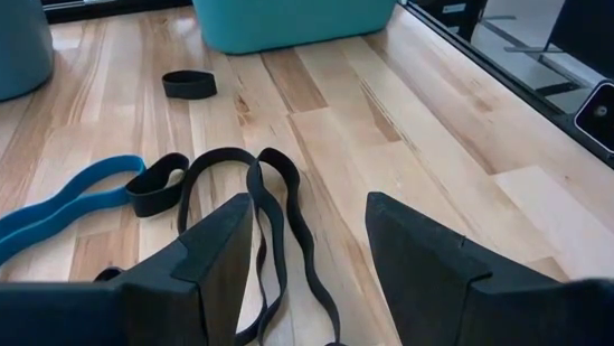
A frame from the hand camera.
Sorting detections by x descending, would the blue strip come before or after an object sitting exactly at the image centre?
Answer: after
Which side of the blue strip do I nudge, right or left, so it ends up farther from the middle of the image?
Answer: right
